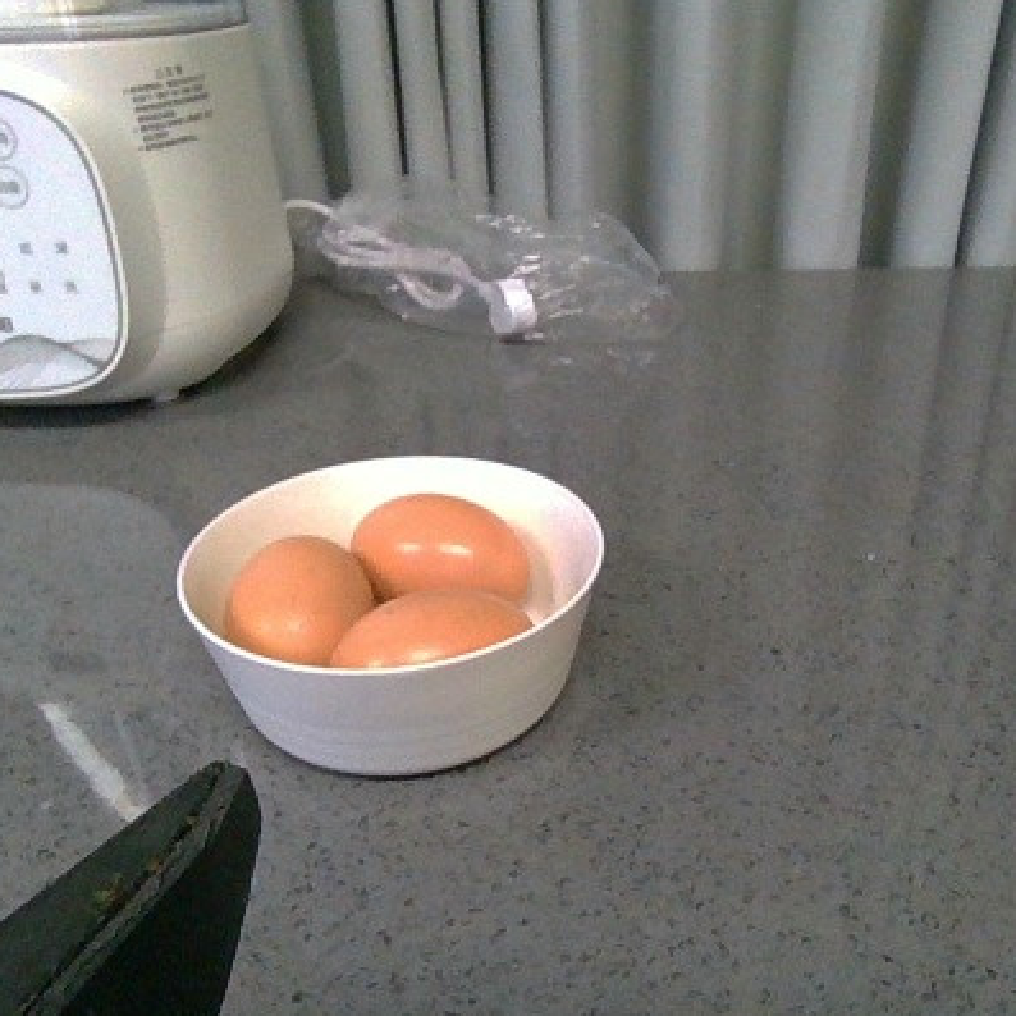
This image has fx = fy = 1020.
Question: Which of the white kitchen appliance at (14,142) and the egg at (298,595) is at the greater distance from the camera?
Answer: It would be the white kitchen appliance.

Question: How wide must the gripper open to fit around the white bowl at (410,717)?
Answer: Just about 10.5 centimetres.

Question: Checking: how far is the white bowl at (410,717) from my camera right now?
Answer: Around 25.3 centimetres.

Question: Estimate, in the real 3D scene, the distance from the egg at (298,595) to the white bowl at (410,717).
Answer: They're about 5.4 centimetres apart.

